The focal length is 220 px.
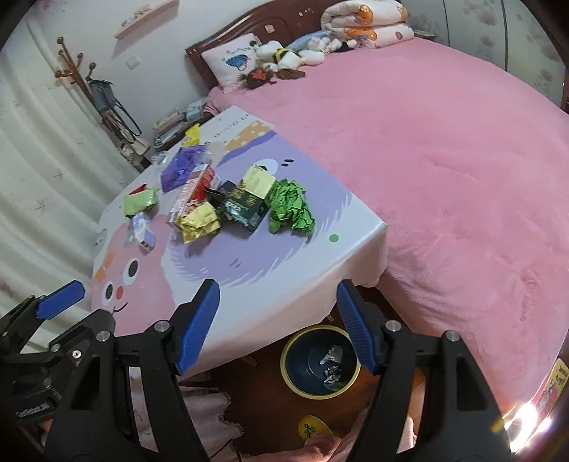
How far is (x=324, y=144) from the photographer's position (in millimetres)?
611

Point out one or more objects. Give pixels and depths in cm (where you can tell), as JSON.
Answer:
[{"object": "dark bin", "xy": [285, 358], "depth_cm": 56.5}, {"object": "crumpled green paper", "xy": [289, 209], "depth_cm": 30.0}, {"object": "coat stand", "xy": [76, 75]}]

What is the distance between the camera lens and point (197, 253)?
356mm

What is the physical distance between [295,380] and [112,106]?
1.67m

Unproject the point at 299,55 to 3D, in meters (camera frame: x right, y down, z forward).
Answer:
(0.106, -1.037, 1.058)

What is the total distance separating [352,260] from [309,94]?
827 mm

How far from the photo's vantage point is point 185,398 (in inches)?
21.57

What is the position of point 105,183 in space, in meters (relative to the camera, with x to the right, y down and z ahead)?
(-0.861, -0.197, 0.800)

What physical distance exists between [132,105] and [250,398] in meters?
1.99

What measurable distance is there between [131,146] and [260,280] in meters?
1.38

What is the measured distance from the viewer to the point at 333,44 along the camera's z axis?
1133mm

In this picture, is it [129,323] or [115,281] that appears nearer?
[129,323]

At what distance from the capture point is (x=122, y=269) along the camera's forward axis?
41.9cm

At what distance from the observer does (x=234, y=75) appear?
1.16m

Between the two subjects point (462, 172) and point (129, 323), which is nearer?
point (129, 323)

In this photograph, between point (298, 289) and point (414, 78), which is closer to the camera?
point (298, 289)

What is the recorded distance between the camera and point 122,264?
1.404ft

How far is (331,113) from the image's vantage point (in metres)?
0.70
